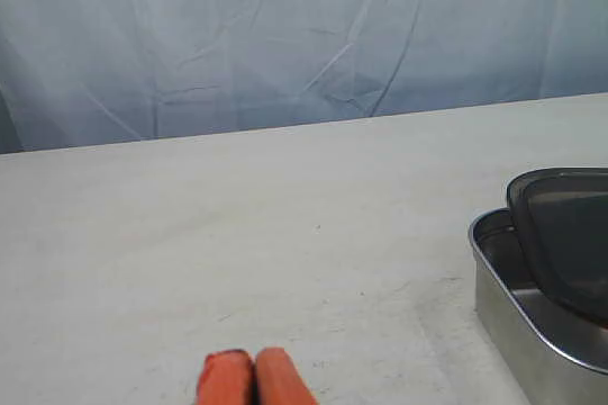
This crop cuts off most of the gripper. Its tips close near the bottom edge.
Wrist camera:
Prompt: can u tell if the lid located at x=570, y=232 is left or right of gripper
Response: Right!

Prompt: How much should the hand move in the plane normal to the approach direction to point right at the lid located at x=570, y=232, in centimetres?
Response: The gripper should go 18.2 centimetres right and 3.3 centimetres down.

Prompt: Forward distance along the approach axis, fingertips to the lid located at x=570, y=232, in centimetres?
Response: Estimated 20.0 centimetres.

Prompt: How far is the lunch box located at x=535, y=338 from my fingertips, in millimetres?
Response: 206 millimetres from the fingertips.

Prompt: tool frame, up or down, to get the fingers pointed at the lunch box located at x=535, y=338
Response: Move down.

